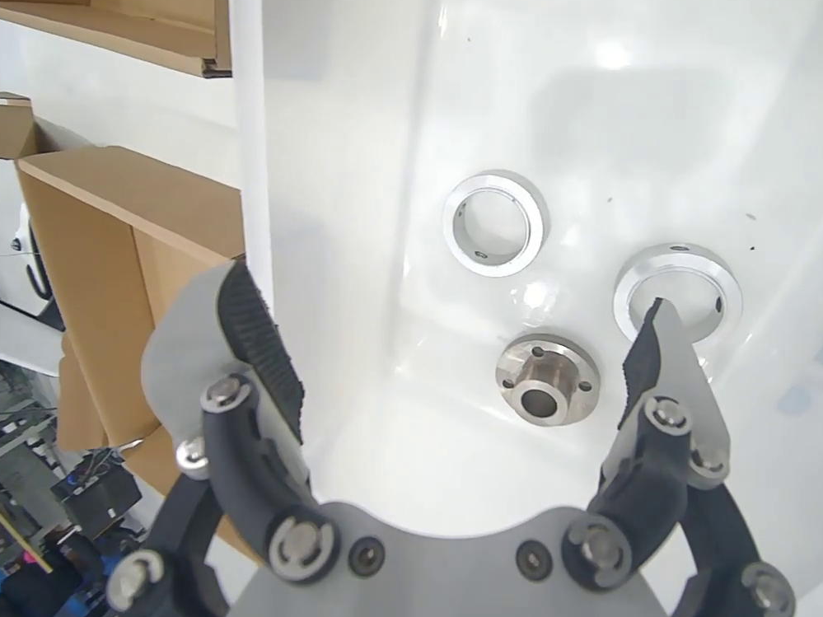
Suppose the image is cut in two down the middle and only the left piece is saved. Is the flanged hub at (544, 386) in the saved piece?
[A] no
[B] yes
A
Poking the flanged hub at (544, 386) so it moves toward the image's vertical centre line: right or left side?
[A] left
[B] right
B
